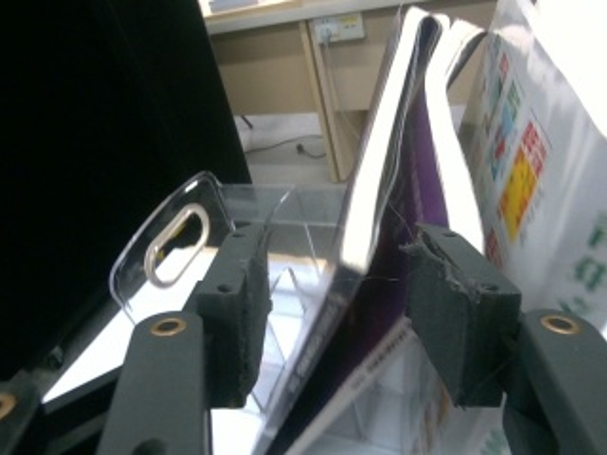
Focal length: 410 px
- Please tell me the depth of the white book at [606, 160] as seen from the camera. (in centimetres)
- about 7.0 cm
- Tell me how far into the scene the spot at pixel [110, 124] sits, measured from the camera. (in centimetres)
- about 132.8 cm
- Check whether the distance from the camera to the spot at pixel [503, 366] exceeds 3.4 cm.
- yes
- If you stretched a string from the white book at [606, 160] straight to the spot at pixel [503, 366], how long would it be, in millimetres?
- about 39 mm
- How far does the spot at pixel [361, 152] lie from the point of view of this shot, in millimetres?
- about 131 mm
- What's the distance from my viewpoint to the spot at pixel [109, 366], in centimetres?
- about 40.1 cm
